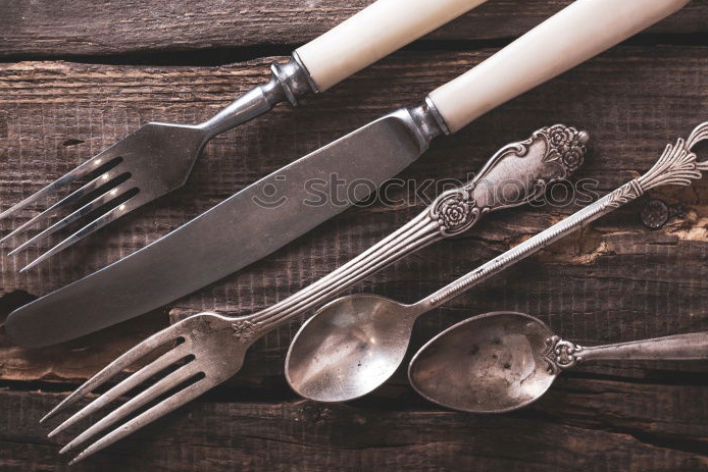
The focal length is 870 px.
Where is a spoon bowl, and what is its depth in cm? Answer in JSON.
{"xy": [485, 364], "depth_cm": 24.5}
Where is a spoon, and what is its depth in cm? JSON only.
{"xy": [539, 353], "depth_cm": 24.4}
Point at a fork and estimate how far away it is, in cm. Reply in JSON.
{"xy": [300, 76], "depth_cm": 23.9}
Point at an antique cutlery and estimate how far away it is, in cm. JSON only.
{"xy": [358, 159], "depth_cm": 24.1}
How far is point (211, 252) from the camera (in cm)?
24.4
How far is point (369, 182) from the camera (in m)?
0.243
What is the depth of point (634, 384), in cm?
24.9
